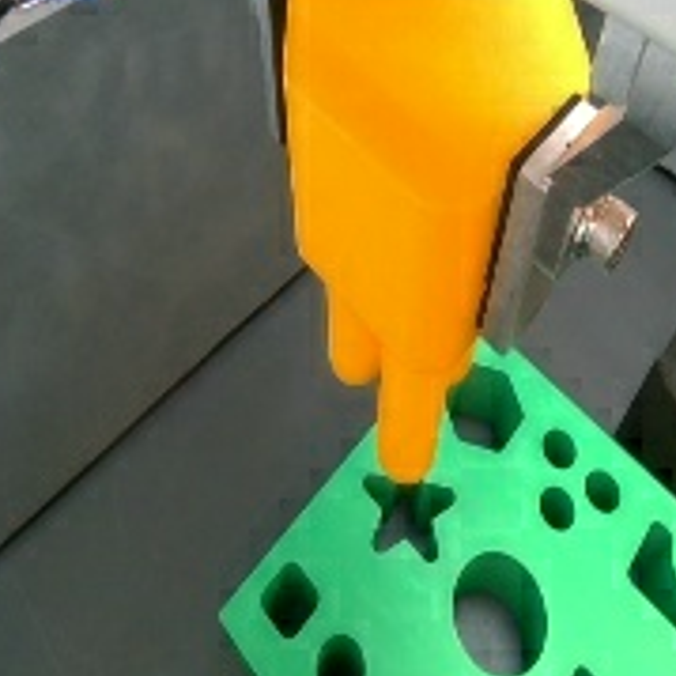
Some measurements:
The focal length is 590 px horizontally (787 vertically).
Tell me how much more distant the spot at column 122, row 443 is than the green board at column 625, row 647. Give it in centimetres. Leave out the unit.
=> 11.6
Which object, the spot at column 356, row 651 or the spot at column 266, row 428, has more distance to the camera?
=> spot at column 266, row 428
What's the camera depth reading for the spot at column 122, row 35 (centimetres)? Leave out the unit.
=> 39.5
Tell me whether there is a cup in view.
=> No, there is no cup in view.
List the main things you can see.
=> Orange pronged object, metal gripper jaws with a bolt, green board with shaped holes, dark grey surface
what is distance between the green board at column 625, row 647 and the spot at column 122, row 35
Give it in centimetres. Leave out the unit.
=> 41.9
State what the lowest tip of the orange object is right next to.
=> It is right next to the star-shaped hole in the green board.
